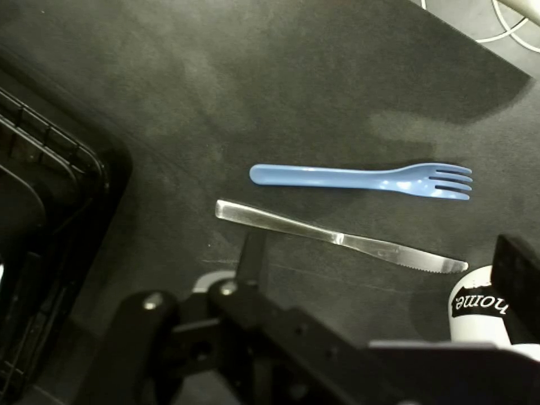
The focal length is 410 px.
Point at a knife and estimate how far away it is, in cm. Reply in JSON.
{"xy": [340, 238], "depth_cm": 35.3}
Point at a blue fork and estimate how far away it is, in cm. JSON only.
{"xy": [340, 178], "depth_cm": 32.6}
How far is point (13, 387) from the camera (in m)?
0.475
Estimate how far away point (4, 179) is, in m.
0.285
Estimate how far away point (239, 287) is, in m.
0.114
